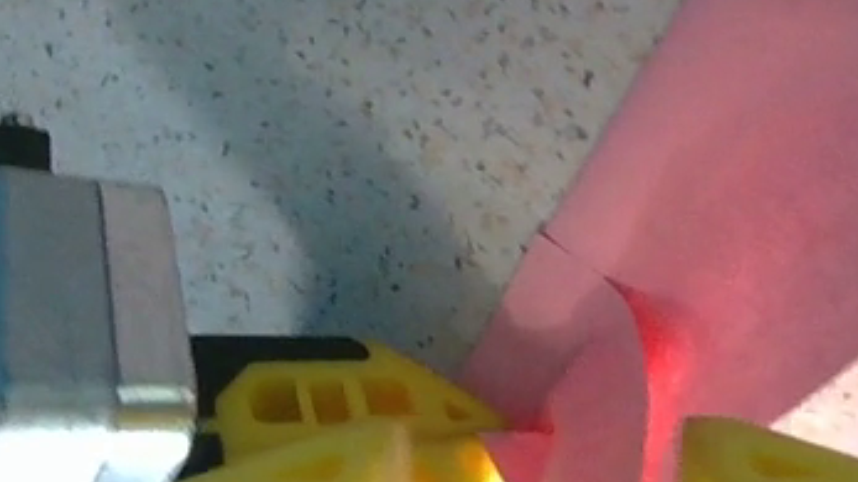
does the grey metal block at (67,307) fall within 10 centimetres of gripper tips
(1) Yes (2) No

1

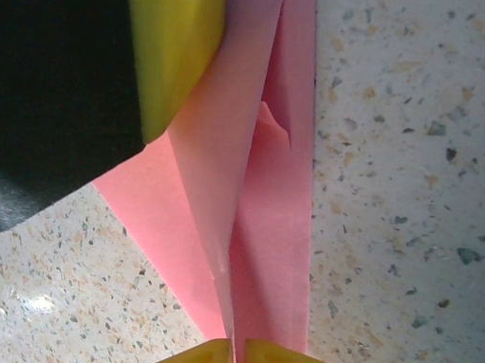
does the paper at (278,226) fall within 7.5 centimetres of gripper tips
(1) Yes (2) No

1

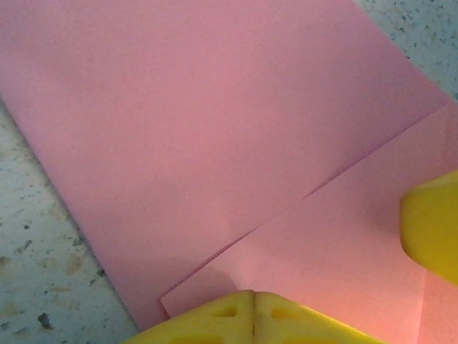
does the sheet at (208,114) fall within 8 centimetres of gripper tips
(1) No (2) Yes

2

